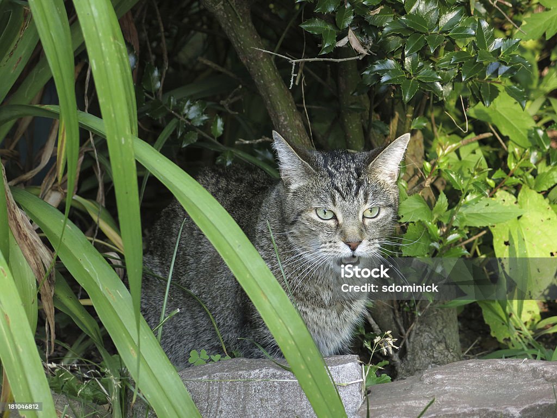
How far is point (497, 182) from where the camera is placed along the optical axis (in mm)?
2969

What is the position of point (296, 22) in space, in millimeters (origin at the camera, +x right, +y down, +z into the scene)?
(94, -990, 3143)

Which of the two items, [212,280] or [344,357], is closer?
[344,357]

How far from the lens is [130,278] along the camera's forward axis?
1.39 metres

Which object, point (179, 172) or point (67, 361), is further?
point (67, 361)

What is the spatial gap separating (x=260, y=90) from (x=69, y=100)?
136cm

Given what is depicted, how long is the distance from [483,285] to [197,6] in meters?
2.49

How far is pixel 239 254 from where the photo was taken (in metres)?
1.49

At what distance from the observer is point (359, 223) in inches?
93.7

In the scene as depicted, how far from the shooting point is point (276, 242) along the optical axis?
2.52 m

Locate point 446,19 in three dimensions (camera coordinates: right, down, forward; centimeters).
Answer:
(63, -71, 221)

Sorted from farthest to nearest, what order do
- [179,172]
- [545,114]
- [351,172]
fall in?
[545,114] → [351,172] → [179,172]

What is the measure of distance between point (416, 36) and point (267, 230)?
0.99 meters

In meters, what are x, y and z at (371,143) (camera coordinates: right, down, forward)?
(0.47, -0.33, 2.98)

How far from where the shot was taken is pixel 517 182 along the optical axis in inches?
111

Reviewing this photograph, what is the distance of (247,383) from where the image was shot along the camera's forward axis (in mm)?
1938

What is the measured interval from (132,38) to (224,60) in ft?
3.01

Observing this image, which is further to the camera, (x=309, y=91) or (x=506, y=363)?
(x=309, y=91)

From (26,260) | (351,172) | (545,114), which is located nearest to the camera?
(26,260)

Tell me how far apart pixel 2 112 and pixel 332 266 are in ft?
4.63

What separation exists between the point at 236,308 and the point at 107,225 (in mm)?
791

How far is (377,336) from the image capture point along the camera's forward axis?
107 inches

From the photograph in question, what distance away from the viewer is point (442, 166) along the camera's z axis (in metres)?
2.71
